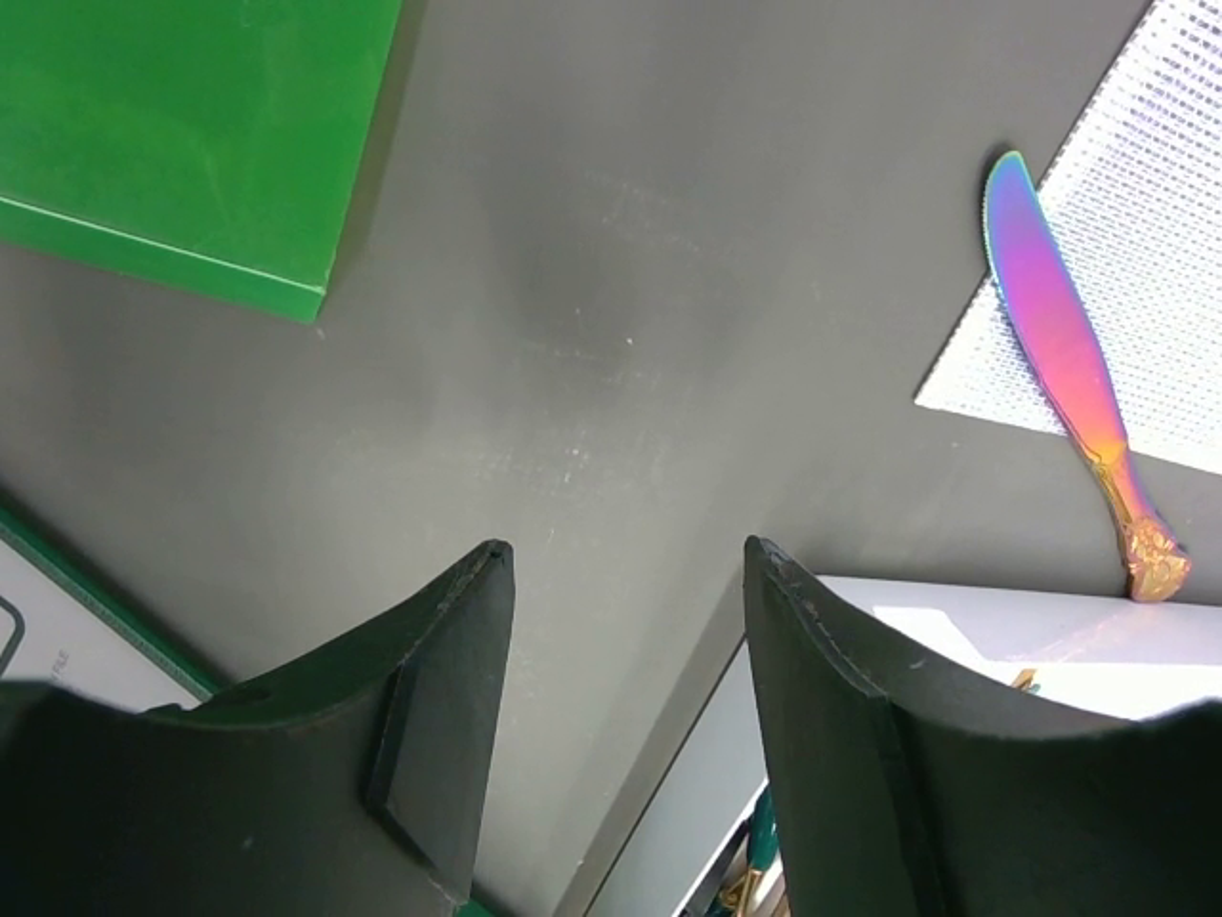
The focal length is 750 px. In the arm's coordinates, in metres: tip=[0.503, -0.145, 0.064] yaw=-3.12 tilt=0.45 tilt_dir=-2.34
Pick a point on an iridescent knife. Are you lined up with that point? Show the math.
Iridescent knife: at (1033, 277)
Spot straight below the gripper: (573, 454)
Gap right in the image ≈ 0.121 m
Gap up in the image ≈ 0.032 m
Image right, in the arm's axes = (cos(yaw), sin(yaw)) = (cos(-3.12), sin(-3.12)) = (-1.000, -0.022)
Image up, in the arm's axes = (-sin(yaw), cos(yaw)) = (0.022, -1.000)
Move = gap right × image right + gap up × image up = 0.121 × (-1.000, -0.022) + 0.032 × (0.022, -1.000) = (-0.120, -0.035) m
Target = tip + move = (0.503, -0.145) + (-0.120, -0.035) = (0.383, -0.180) m
Length of the move = √((-0.120)² + (-0.035)²) = 0.125 m
Lined up (within 0.02 m)? 0.125 ≥ 0.02, so no
